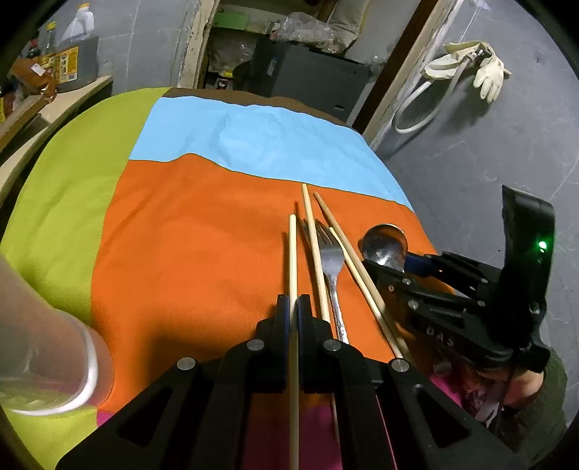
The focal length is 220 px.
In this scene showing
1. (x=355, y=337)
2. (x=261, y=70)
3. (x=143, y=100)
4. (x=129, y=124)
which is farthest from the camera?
(x=261, y=70)

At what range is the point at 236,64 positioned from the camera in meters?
1.25

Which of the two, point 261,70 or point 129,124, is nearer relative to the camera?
point 129,124

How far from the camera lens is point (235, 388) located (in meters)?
0.06

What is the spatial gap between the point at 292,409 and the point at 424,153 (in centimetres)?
90.1

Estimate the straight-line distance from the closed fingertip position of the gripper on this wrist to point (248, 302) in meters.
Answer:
0.03

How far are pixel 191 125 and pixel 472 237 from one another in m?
0.80

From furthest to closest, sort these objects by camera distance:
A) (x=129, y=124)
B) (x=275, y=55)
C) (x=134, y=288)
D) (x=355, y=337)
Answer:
(x=275, y=55) → (x=129, y=124) → (x=355, y=337) → (x=134, y=288)

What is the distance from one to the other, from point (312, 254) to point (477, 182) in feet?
2.34

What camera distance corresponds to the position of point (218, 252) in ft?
0.47

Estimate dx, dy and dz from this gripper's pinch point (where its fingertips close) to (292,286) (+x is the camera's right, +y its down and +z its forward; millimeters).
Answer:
(1, -9, 3)

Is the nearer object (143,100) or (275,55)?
(143,100)

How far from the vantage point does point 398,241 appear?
182 millimetres

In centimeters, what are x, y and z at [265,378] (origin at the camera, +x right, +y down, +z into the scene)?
(-0.9, 4.6, 6.6)

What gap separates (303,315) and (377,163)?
0.29 metres

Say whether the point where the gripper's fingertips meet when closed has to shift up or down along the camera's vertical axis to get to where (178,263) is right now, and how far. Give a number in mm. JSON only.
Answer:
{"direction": "up", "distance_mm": 23}

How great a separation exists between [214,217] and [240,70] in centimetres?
153.4

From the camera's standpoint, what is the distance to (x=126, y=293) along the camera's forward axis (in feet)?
0.34

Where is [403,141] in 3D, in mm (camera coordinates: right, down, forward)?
(470, -427, 771)

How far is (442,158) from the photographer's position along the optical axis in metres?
0.62

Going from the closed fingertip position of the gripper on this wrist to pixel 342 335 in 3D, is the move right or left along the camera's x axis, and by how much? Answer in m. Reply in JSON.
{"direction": "right", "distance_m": 0.034}

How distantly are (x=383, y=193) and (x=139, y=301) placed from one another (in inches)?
10.86

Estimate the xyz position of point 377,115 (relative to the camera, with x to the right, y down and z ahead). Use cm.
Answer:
(34.4, -51.1, 72.7)

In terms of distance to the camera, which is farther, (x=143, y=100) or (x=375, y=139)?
(x=375, y=139)

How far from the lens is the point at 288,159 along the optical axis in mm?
227

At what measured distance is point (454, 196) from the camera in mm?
602

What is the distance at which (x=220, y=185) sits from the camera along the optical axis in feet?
0.57
